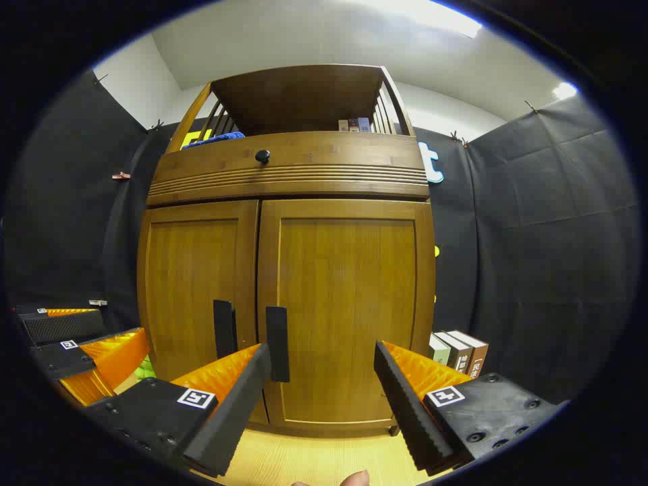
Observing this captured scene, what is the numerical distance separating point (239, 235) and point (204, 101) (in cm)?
57.5

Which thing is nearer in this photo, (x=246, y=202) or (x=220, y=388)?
(x=220, y=388)

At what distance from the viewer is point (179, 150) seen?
420mm

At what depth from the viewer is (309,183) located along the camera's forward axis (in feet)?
1.139

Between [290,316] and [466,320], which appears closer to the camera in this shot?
[290,316]

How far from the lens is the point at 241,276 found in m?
0.329

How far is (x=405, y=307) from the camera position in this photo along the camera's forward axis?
310 millimetres

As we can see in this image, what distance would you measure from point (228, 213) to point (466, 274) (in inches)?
41.54

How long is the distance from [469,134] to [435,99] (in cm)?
49.7

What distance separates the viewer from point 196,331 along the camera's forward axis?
314 millimetres

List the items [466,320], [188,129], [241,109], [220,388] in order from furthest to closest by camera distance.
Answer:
[466,320]
[241,109]
[188,129]
[220,388]

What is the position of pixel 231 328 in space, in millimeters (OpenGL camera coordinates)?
(-137, -144, -278)

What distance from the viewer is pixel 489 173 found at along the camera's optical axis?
86.9 cm

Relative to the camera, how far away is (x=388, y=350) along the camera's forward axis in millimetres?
124

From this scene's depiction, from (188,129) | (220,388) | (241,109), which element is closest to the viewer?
(220,388)

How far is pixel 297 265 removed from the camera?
330mm

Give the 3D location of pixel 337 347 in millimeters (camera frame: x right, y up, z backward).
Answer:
(23, -189, -306)

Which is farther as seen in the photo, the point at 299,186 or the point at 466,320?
the point at 466,320

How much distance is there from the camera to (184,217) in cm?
34.8

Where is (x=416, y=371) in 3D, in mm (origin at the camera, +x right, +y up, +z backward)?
(52, -80, -91)

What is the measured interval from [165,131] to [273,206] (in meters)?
1.213

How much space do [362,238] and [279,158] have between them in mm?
220

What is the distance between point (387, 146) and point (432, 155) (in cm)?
85.8
